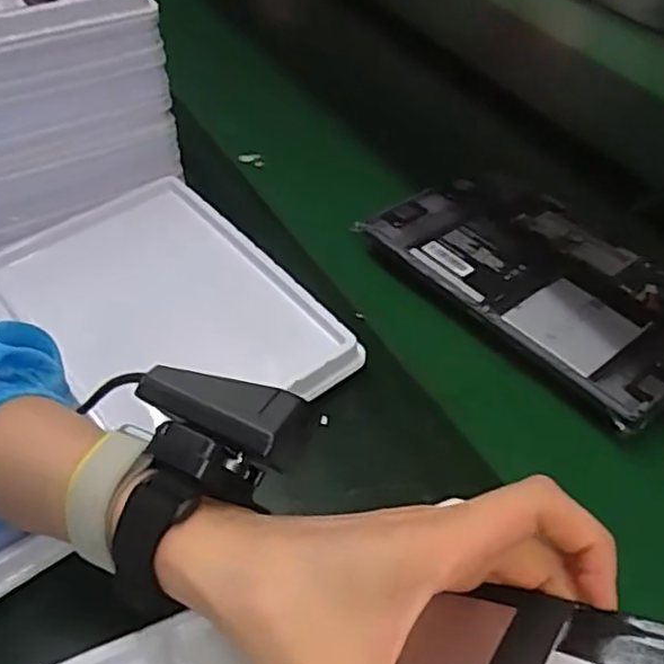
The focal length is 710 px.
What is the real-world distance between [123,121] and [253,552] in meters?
0.382

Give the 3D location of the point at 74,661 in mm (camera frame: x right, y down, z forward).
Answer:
(-113, 145, 315)

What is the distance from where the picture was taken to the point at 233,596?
0.804ft

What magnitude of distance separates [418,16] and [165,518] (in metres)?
0.920

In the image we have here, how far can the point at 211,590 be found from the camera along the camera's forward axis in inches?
9.91

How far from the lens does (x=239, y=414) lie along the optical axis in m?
0.280

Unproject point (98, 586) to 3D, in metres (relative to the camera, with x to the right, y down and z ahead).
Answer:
(-0.132, 0.144, 0.406)

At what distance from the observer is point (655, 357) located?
47.4cm

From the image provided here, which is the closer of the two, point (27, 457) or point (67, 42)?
point (27, 457)

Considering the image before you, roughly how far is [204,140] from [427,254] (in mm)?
263

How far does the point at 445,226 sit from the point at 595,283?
12.3cm

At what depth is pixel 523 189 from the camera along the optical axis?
0.602m

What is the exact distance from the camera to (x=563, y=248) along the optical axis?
0.555 m

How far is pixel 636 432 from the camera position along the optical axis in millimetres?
434

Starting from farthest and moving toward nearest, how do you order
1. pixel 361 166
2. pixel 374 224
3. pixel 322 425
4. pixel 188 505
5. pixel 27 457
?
pixel 361 166 → pixel 374 224 → pixel 322 425 → pixel 27 457 → pixel 188 505

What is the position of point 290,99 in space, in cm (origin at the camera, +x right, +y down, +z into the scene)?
(-4.5, -25.2, 76.9)

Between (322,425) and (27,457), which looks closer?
(27,457)

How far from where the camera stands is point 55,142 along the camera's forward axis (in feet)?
1.686

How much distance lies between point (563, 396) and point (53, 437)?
1.022 ft

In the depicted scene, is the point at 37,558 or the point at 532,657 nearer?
the point at 532,657

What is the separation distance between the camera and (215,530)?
0.269 m

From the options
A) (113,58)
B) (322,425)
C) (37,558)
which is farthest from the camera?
(113,58)

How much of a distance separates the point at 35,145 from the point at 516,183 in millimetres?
386
